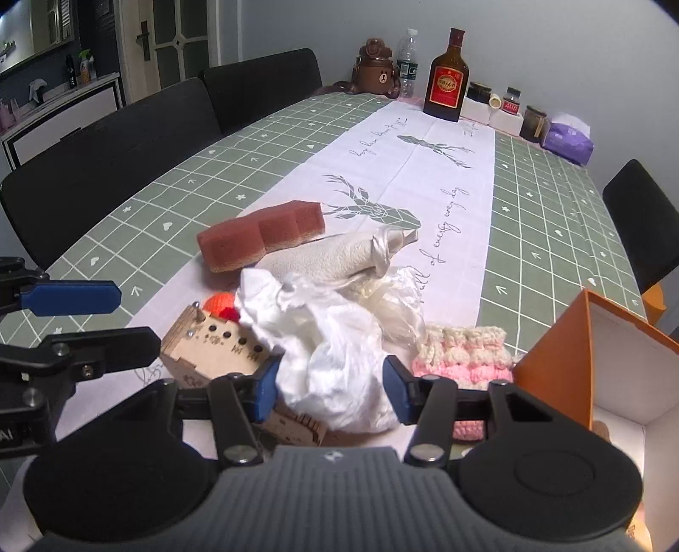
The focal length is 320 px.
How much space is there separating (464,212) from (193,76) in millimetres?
1510

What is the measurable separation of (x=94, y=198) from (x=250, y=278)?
0.379m

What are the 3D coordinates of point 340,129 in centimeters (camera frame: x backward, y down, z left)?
(-58.6, -31.5, -1.0)

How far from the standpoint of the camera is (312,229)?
30.1 cm

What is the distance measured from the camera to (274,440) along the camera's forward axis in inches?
7.58

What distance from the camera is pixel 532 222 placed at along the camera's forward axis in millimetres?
423

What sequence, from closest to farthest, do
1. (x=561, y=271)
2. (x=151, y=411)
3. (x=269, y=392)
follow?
(x=151, y=411) < (x=269, y=392) < (x=561, y=271)

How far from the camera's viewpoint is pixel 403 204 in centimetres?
41.4

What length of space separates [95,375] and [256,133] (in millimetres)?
573

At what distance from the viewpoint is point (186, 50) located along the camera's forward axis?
3.635 feet

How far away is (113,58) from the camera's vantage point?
110.9cm

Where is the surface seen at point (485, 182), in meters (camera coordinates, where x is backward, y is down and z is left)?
(-0.488, -0.180, -0.261)

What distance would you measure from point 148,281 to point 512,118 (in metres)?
0.913

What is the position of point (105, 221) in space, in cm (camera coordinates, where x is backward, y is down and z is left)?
(-36.5, -9.4, 33.2)

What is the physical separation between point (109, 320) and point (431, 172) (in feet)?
1.638

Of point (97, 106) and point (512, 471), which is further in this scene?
point (97, 106)

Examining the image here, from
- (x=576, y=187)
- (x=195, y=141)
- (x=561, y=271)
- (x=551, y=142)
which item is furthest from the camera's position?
(x=551, y=142)

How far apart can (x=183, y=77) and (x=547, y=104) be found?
1605 millimetres

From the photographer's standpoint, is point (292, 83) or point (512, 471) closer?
point (512, 471)

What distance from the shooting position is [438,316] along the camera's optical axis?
29.2 cm

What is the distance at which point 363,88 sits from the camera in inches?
31.41

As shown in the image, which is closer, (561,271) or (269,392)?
(269,392)

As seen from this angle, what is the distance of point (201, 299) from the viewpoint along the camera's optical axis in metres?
0.288
